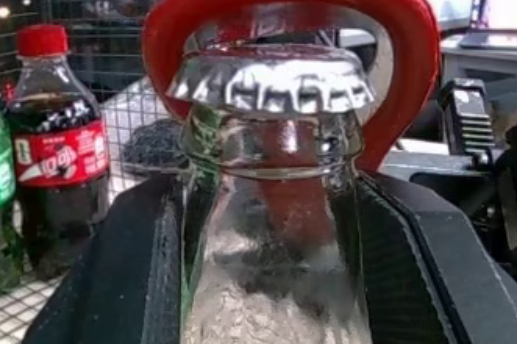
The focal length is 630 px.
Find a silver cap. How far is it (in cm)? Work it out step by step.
Pixel: (286, 78)
Endpoints: (175, 78), (366, 78)
Size in the image = 366 − 175 = 191 px
Actual size ≈ 2.7 cm
Depth = focal length × actual size ÷ size in the image = 630 × 2.7 ÷ 191 = 8.9 cm
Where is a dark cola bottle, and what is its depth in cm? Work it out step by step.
Pixel: (53, 114)
Endpoints: (14, 156), (105, 143)
Size in the image = √((105 − 14)² + (156 − 143)²) = 92 px
Actual size ≈ 5.6 cm
Depth = focal length × actual size ÷ size in the image = 630 × 5.6 ÷ 92 = 38.3 cm
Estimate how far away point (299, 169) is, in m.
0.086
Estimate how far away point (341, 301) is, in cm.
8.8
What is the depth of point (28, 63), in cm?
37.4
